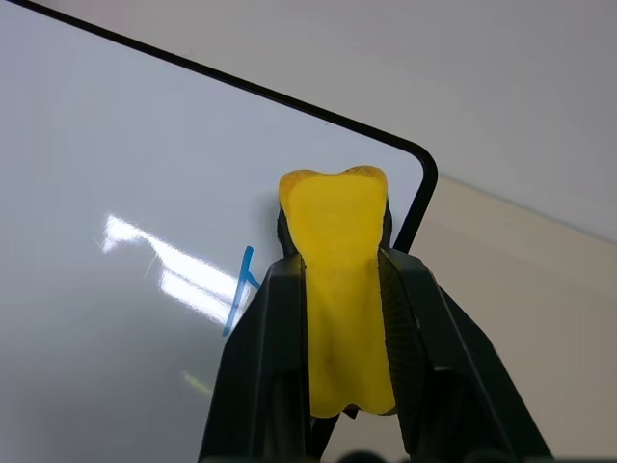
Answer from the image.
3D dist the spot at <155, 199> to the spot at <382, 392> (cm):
9.3
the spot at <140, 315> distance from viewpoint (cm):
11.5
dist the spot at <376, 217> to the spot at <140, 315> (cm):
7.6
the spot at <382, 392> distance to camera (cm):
9.4
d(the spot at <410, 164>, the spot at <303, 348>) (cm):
9.4
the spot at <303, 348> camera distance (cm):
6.6
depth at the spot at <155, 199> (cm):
12.8
